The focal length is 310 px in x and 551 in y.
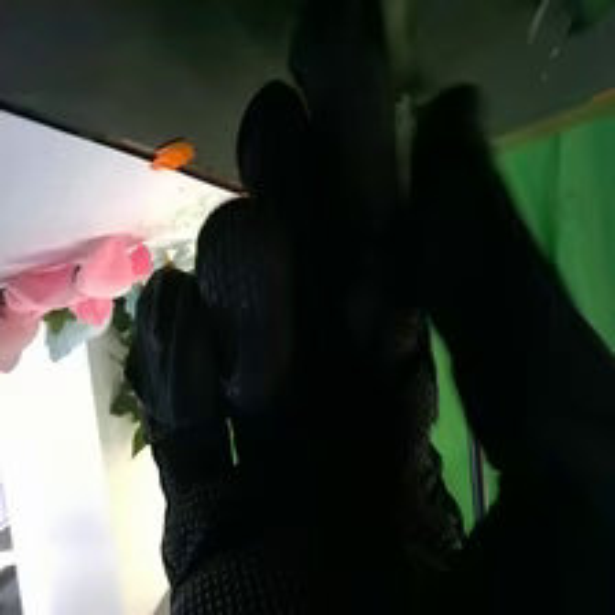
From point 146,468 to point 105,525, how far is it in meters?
0.380

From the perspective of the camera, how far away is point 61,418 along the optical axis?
96.72 inches

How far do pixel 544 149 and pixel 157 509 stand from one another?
310.8cm

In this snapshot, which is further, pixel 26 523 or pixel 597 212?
pixel 26 523

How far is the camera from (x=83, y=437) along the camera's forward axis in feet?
8.026

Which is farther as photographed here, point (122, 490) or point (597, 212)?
point (122, 490)

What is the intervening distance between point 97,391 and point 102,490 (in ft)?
1.464

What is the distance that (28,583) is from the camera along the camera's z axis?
2.567 meters

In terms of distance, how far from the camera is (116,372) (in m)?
2.590

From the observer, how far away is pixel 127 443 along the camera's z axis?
103.08 inches

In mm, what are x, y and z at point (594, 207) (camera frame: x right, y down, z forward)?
(930, -180, 1007)

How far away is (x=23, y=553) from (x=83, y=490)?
2.135 ft

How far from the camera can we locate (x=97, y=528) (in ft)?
8.113

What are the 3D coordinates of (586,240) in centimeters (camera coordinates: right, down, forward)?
(92.5, -12.3, 103.1)

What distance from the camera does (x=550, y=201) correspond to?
107.8 cm

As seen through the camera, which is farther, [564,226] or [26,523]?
[26,523]

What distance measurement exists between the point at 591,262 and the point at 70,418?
324.8 cm

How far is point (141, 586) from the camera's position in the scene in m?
2.621

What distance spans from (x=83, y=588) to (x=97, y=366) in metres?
1.042

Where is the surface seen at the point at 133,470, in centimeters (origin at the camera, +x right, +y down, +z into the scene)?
(-151.9, 80.0, 264.0)

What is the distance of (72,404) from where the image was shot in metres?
2.441
